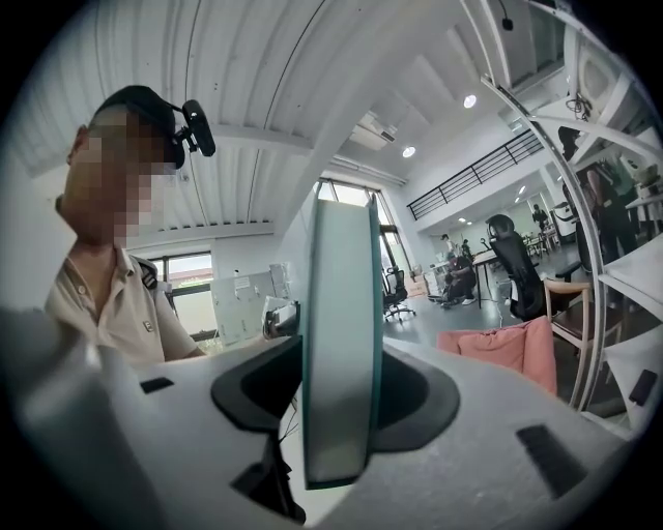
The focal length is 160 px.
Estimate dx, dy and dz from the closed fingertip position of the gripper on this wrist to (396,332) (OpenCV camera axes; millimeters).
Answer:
(1188, 1317, 2487)

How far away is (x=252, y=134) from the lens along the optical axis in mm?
1081

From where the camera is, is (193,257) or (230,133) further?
(193,257)

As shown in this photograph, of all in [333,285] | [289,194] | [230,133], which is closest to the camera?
[333,285]

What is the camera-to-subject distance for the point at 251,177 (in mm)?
1794

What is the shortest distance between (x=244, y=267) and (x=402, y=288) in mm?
3637

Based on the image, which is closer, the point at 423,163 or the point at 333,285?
the point at 333,285

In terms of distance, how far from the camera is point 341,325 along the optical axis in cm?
7.4

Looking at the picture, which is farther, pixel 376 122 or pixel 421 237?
pixel 421 237

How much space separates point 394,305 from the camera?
3604 millimetres

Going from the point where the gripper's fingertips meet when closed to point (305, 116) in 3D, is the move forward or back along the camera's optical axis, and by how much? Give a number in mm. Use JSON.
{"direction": "forward", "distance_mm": 1096}

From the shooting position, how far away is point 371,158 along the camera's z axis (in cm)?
529.3

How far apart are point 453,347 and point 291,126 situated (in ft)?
7.38

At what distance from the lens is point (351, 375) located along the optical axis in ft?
0.22

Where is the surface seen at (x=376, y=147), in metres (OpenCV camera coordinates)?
(1.588, -3.980, 4.769)

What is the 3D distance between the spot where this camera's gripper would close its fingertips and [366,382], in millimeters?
47

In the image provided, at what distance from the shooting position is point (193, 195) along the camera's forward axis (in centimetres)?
160.5

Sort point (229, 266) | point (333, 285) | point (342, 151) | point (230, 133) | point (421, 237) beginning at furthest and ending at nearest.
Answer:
point (421, 237), point (342, 151), point (229, 266), point (230, 133), point (333, 285)

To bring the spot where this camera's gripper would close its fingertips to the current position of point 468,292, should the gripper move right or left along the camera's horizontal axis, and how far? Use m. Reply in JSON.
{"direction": "right", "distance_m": 2.755}

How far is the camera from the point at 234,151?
4.322 feet

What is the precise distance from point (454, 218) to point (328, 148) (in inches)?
249.83

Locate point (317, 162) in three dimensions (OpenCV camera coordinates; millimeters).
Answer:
(-165, -1092, 1590)

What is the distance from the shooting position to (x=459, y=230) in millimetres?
5183

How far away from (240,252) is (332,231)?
121.21 inches

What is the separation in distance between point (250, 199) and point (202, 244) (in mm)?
1244

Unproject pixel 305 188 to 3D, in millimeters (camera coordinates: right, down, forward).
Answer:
(-369, -952, 2003)

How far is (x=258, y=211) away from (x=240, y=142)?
163.0 centimetres
